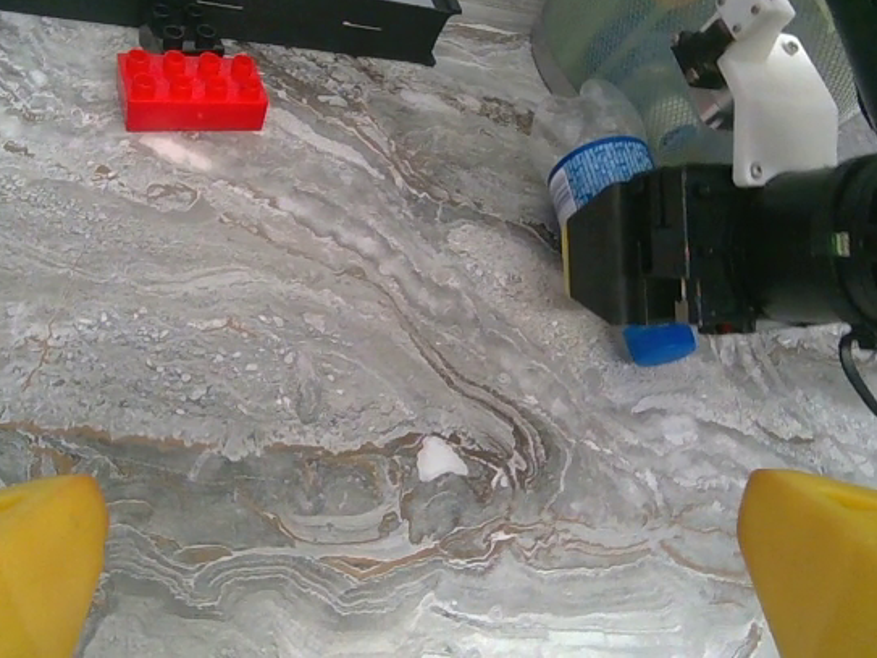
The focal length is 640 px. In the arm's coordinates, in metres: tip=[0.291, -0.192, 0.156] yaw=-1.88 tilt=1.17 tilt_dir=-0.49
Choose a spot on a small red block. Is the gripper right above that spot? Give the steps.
Small red block: pixel (193, 89)
Where the gripper would land: (244, 649)
Error right in the image ≈ -0.065 m
Error up in the image ≈ 0.213 m
Image right, in the arm's axes = (cos(yaw), sin(yaw)) = (cos(-1.88), sin(-1.88)) = (-0.304, -0.953)
Image up, in the arm's axes = (-sin(yaw), cos(yaw)) = (0.953, -0.304)
Move = error right × image right + error up × image up = -0.065 × (-0.304, -0.953) + 0.213 × (0.953, -0.304) = (0.223, -0.003) m
Target = tip + move = (0.291, -0.192) + (0.223, -0.003) = (0.514, -0.195) m
Length of the move = √(0.223² + (-0.003)²) = 0.223 m
Lined up (within 0.02 m)? 0.223 ≥ 0.02, so no
